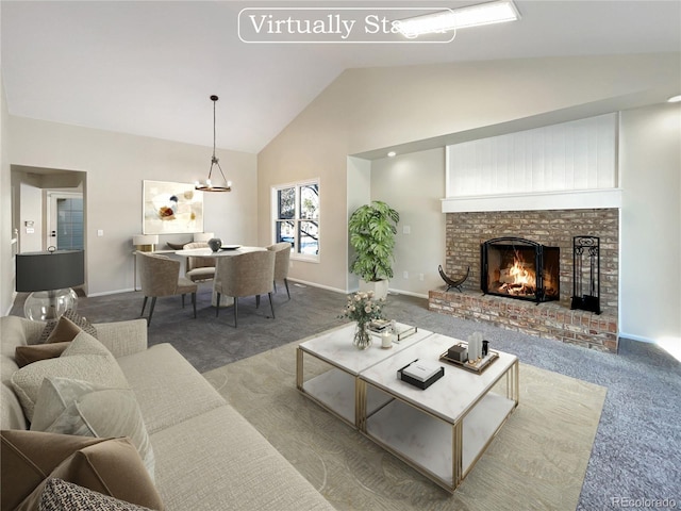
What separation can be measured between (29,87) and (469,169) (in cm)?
605

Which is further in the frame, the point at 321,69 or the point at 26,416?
the point at 321,69

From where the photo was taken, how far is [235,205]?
7.12m

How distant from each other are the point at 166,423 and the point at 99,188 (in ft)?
18.1

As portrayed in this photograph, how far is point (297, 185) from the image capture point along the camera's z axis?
6492 mm

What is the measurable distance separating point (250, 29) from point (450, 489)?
508 cm

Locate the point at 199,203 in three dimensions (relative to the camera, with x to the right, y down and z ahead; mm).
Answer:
(-2876, -1053, 6535)

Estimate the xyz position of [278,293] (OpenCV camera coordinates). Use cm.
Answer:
(-107, 65, 552)

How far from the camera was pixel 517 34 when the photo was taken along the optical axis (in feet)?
9.70

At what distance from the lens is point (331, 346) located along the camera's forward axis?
87.6 inches

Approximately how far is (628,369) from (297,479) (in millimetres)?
2977

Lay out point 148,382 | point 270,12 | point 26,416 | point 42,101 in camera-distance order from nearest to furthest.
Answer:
point 26,416
point 148,382
point 270,12
point 42,101

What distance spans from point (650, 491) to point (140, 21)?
583cm

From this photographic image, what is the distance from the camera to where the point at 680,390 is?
2305 millimetres

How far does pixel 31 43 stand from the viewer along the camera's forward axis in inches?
147

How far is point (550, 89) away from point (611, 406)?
2946mm

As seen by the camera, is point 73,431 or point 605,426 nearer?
point 73,431

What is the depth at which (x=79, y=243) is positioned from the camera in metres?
8.39

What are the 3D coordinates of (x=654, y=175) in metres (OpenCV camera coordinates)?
(3.12, -0.80, 3.18)

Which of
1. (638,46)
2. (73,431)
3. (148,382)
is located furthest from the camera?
(638,46)

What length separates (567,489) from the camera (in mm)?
1475

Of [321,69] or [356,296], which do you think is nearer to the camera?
[356,296]

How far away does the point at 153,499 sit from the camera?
30.2 inches
